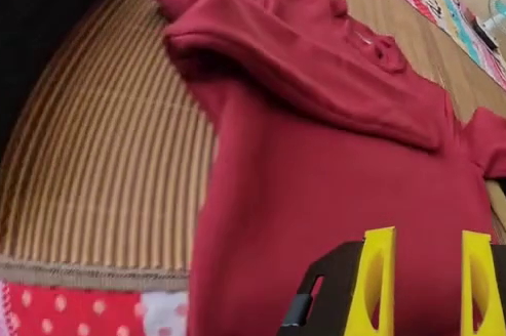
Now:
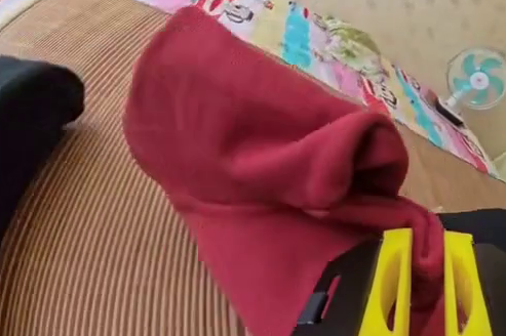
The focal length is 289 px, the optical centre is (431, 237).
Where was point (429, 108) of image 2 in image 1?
[467, 25]
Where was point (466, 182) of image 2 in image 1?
[500, 103]
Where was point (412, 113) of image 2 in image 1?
[453, 26]
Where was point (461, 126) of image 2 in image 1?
[495, 51]
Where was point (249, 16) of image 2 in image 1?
out of view
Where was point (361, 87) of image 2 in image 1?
out of view
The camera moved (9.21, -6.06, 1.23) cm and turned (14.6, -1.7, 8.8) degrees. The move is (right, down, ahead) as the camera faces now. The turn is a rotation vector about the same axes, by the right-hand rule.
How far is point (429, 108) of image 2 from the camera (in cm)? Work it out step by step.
In image 1: (467, 25)
Lens distortion: too large to triangulate
Depth ≈ 145.0 cm
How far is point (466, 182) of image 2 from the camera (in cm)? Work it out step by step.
In image 1: (500, 103)
Lens distortion: too large to triangulate
Depth ≈ 108.3 cm
